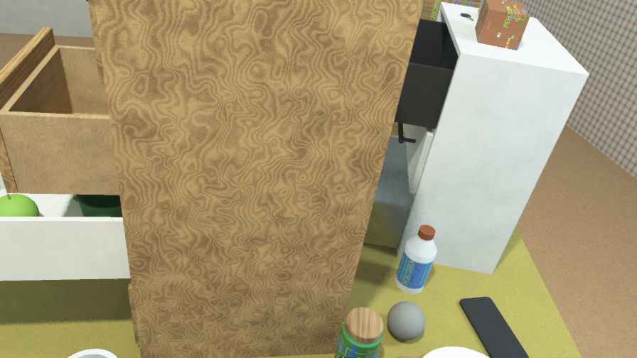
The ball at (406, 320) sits eighty-one centimetres from the camera.
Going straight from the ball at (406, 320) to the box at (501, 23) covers fifty-three centimetres.
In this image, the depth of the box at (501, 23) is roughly eighty centimetres.
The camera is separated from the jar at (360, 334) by sixty-nine centimetres.
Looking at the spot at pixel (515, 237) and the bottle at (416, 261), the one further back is the spot at pixel (515, 237).
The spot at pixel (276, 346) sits seventy-seven centimetres from the camera.
